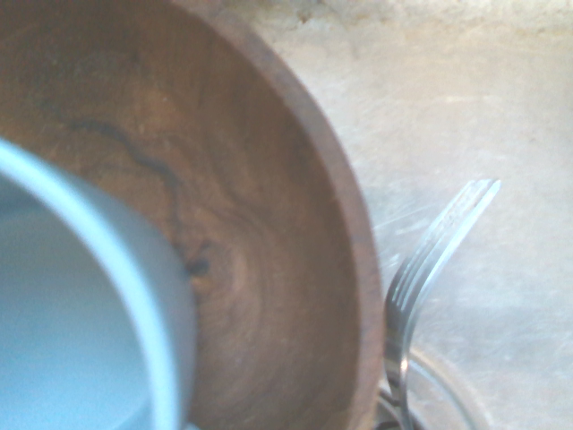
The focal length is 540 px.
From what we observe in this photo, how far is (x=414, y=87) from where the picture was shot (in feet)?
0.644

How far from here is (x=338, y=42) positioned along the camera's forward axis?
0.644 feet

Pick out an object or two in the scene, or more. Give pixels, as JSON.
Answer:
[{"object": "slim silver metal fork", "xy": [430, 260]}, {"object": "round brown wooden bowl", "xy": [260, 207]}]

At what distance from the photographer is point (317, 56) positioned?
196 millimetres
